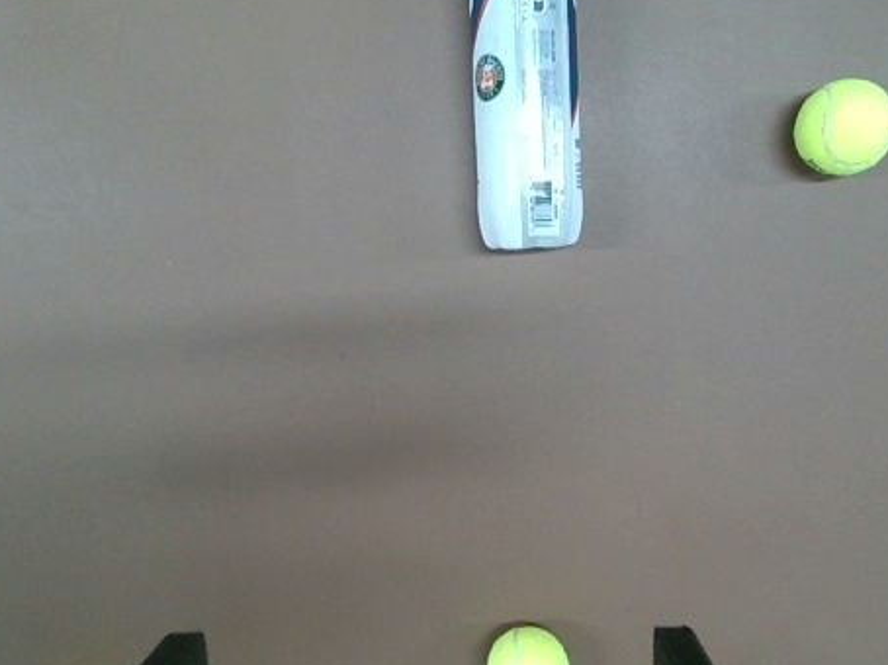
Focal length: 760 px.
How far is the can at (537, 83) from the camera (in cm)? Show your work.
Physical size: about 7.2 cm
Endpoints: (471, 85), (577, 82)
Apparent size = sqrt((577 - 471)^2 + (85 - 82)^2) = 106 px
Depth = focal length * physical size / apparent size = 760 * 7.2 / 106 = 51.6 cm
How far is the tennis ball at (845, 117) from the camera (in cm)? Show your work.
Physical size: about 6.5 cm
Endpoints: (845, 79), (845, 175)
Apparent size = 175 - 79 = 96 px
Depth = focal length * physical size / apparent size = 760 * 6.5 / 96 = 51.5 cm
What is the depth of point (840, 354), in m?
0.606
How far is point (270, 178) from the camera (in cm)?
58.5
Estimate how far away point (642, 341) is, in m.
0.607
